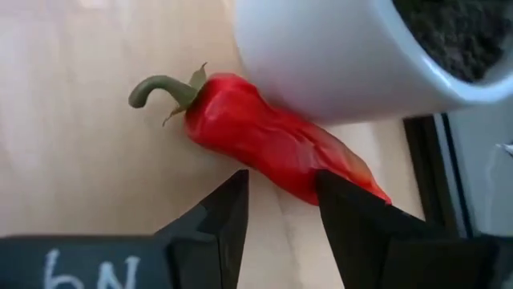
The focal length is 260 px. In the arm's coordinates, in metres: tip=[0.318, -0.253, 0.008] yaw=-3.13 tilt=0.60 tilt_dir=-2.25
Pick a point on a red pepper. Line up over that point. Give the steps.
Red pepper: at (272, 137)
Spot straight below the gripper: (281, 187)
Error right in the picture ≈ -0.008 m
Error up in the picture ≈ 0.020 m
Picture right, in the arm's axes = (cos(yaw), sin(yaw)) = (cos(-3.13), sin(-3.13)) = (-1.000, -0.012)
Picture up, in the arm's axes = (-sin(yaw), cos(yaw)) = (0.012, -1.000)
Move = error right × picture right + error up × picture up = -0.008 × (-1.000, -0.012) + 0.020 × (0.012, -1.000) = (0.008, -0.020) m
New position = tip + move = (0.318, -0.253) + (0.008, -0.020) = (0.326, -0.273) m
Length of the move = √(0.008² + (-0.020)²) = 0.022 m
Lined up before the move (within 0.02 m)? 0.022 ≥ 0.02, so no
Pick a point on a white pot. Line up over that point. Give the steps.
White pot: at (353, 55)
Spot straight below the gripper: (281, 187)
Error right in the picture ≈ 0.010 m
Error up in the picture ≈ 0.046 m
Picture right, in the arm's axes = (cos(yaw), sin(yaw)) = (cos(-3.13), sin(-3.13)) = (-1.000, -0.012)
Picture up, in the arm's axes = (-sin(yaw), cos(yaw)) = (0.012, -1.000)
Move = error right × picture right + error up × picture up = 0.010 × (-1.000, -0.012) + 0.046 × (0.012, -1.000) = (-0.009, -0.046) m
New position = tip + move = (0.318, -0.253) + (-0.009, -0.046) = (0.309, -0.299) m
Length of the move = √((-0.009)² + (-0.046)²) = 0.047 m
Lined up before the move (within 0.02 m)? 0.047 ≥ 0.02, so no
